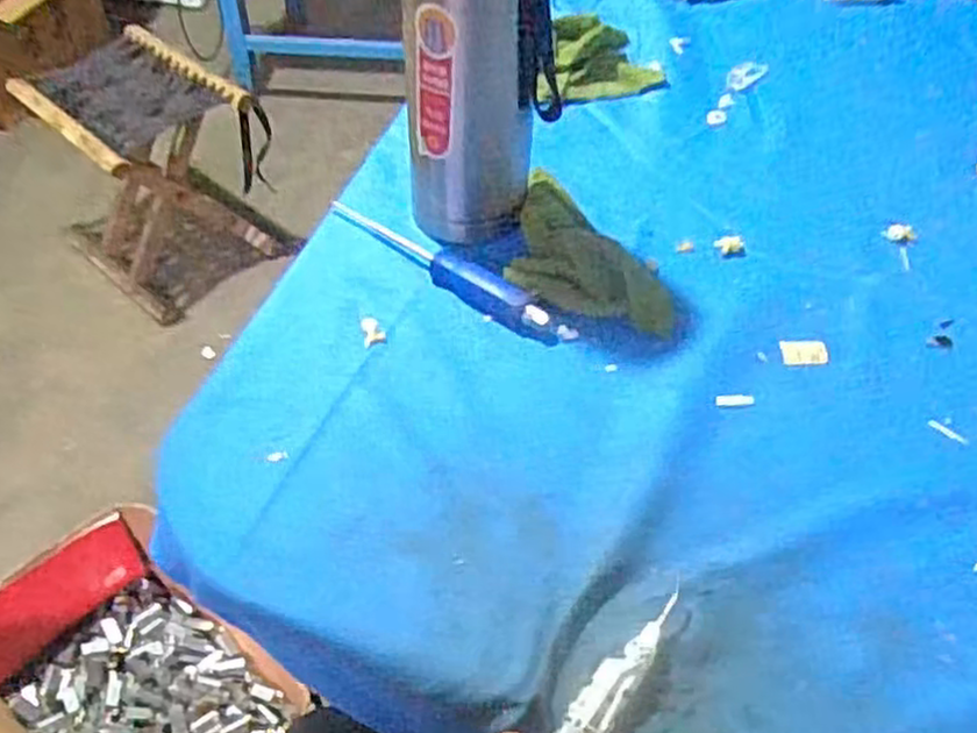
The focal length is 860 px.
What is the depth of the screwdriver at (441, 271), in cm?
57.0
